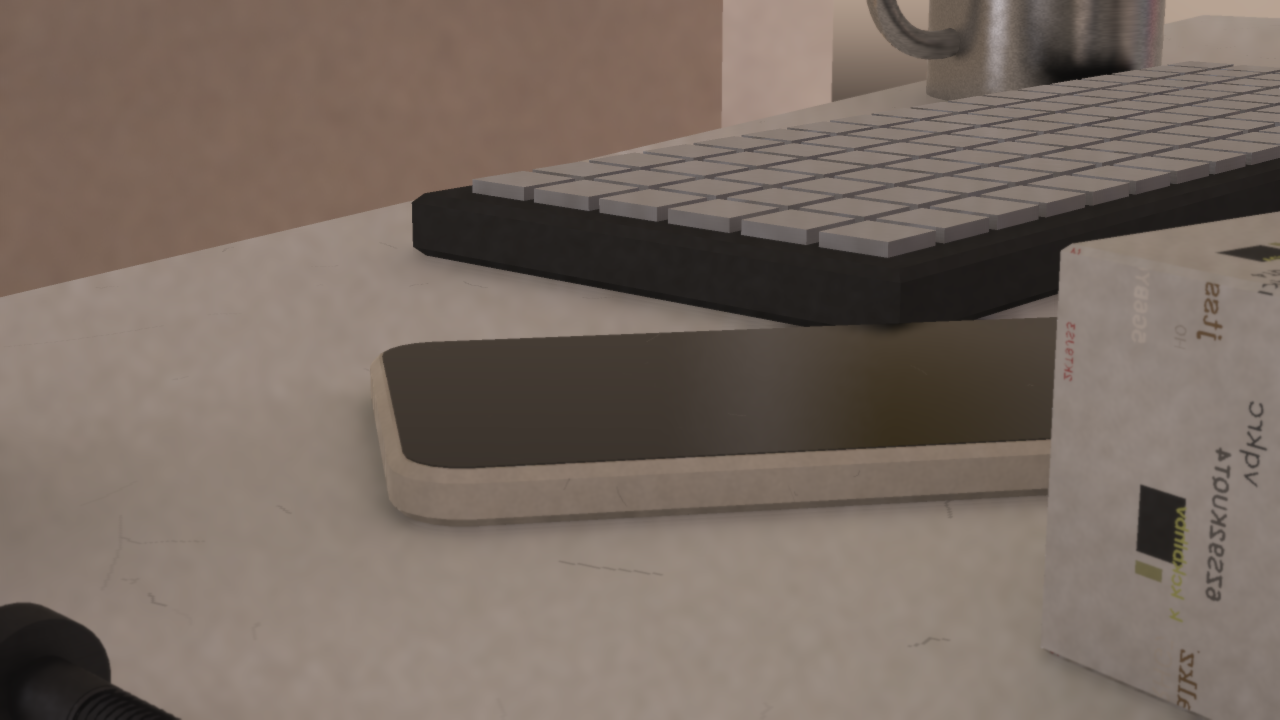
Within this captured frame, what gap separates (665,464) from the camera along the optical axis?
27.9 centimetres

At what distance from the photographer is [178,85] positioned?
34.32 inches

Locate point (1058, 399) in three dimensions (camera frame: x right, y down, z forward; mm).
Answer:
(46, 4, 226)

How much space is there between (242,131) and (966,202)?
545 mm

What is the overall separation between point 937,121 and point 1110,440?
341 mm

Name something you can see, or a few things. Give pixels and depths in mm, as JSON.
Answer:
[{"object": "keyboard", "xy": [886, 200], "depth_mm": 429}]

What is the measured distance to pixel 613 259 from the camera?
0.418 metres

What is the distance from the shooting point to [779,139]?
51.6 centimetres

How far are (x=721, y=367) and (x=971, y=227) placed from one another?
97 mm

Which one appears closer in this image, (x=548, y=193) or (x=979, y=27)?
(x=548, y=193)

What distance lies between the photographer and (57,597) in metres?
0.251

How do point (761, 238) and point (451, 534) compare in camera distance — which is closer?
point (451, 534)

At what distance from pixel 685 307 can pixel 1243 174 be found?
155 millimetres

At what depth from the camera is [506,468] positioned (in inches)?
10.85

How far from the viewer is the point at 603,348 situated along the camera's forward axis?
0.340m

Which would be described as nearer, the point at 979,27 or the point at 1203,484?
the point at 1203,484

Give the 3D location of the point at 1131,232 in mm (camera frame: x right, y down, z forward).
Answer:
(104, -27, 435)

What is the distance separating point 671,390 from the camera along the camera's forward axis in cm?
31.4
